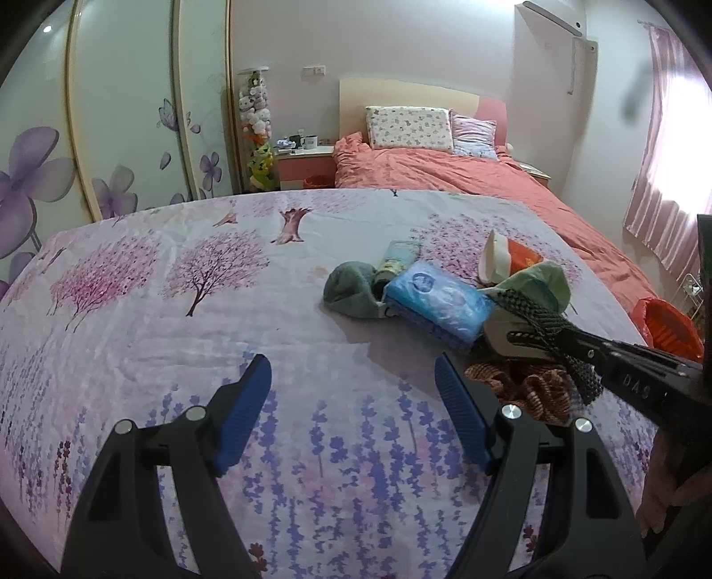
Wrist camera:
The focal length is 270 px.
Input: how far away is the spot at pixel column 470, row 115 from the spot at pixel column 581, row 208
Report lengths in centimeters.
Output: around 166.4 centimeters
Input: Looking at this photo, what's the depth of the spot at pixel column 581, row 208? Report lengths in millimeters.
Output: around 2140 millimeters
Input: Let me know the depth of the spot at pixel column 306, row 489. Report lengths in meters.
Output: around 0.121 meters
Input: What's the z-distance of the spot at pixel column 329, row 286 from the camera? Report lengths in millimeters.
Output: around 229 millimeters
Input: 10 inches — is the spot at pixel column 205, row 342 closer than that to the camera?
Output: yep
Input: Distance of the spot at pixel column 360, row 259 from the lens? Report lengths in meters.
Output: around 0.286 meters
